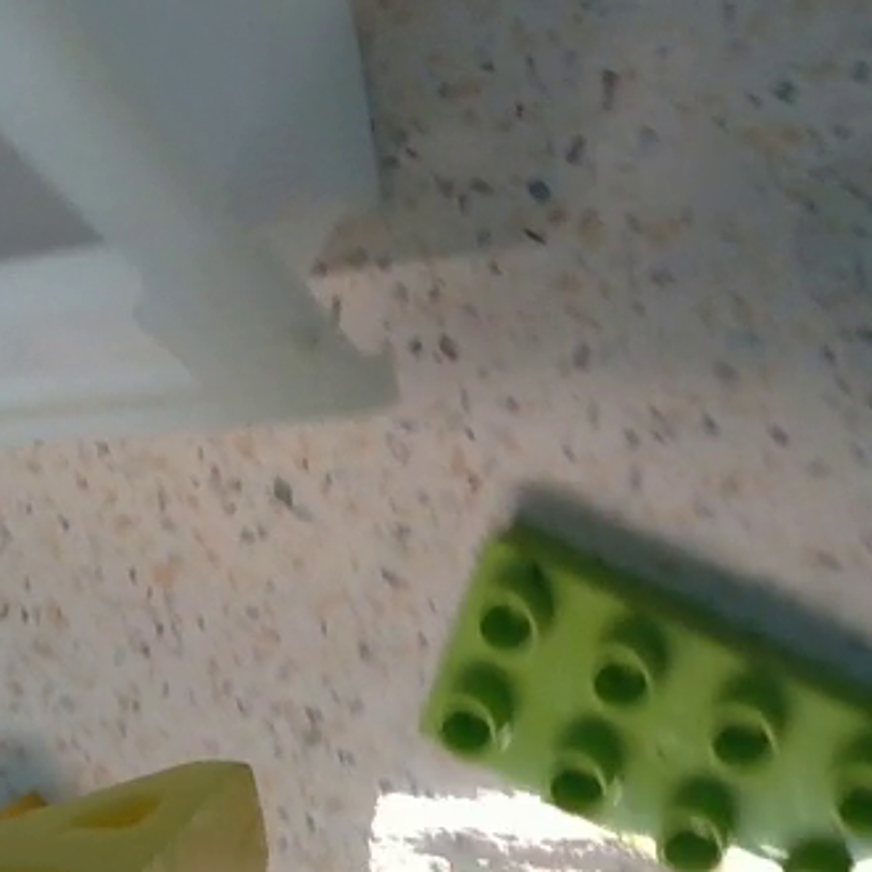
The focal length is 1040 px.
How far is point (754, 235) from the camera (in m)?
0.127
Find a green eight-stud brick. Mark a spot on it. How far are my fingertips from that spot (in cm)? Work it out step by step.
Where the fingertips would meet: at (590, 810), depth ≈ 9.3 cm
Green eight-stud brick: at (691, 746), depth ≈ 12.9 cm
Forward = object depth − fingertip depth = 12.9 − 9.3 = 3.6 cm
Right of the fingertips ≈ 1.3 cm
Down from the fingertips ≈ 0.6 cm
Total distance = √(forward² + right² + down²) = √(3.6² + 1.3² + 0.6²) = 3.9 cm
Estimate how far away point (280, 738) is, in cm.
16.1
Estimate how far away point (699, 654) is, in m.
0.128
